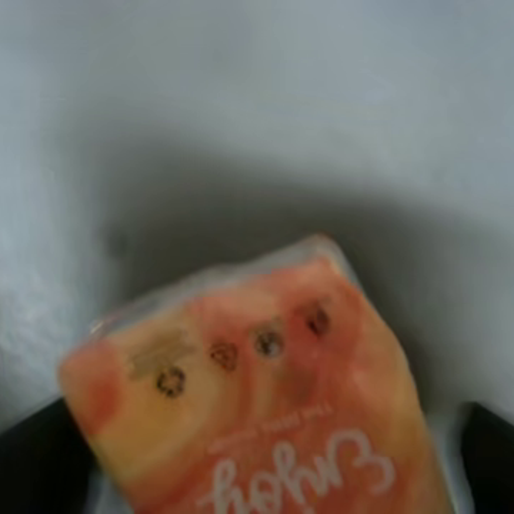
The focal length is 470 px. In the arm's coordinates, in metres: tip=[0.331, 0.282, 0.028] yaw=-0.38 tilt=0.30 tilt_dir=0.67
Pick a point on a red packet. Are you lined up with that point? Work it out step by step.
Red packet: at (240, 393)
Going straight down, the gripper lands at: (268, 422)
Offset right in the picture ≈ -0.008 m
Offset up in the picture ≈ 0.017 m
Picture right, in the arm's axes = (cos(yaw), sin(yaw)) = (cos(-0.38), sin(-0.38)) = (0.929, -0.371)
Picture up, in the arm's axes = (-sin(yaw), cos(yaw)) = (0.371, 0.929)
Move = offset right · picture right + offset up · picture up = -0.008 · (0.929, -0.371) + 0.017 · (0.371, 0.929) = (-0.001, 0.019) m
Target = tip + move = (0.331, 0.282) + (-0.001, 0.019) = (0.330, 0.301) m
Length of the move = √((-0.001)² + 0.019²) = 0.019 m
Lined up (within 0.02 m)? 0.019 < 0.02, so yes
